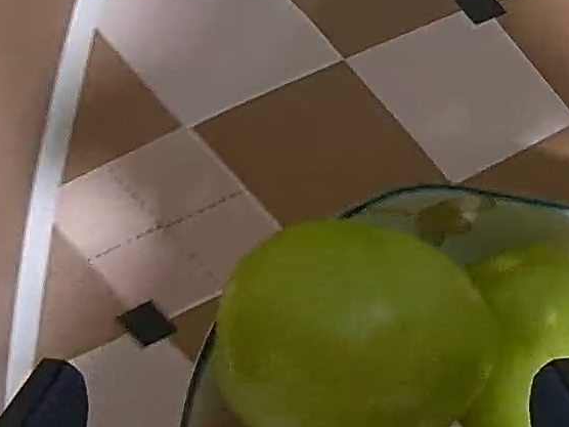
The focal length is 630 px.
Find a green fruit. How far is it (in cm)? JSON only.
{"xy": [354, 342], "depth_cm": 11.5}
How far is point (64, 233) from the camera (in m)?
0.18
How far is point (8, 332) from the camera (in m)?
0.17
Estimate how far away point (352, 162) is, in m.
0.19
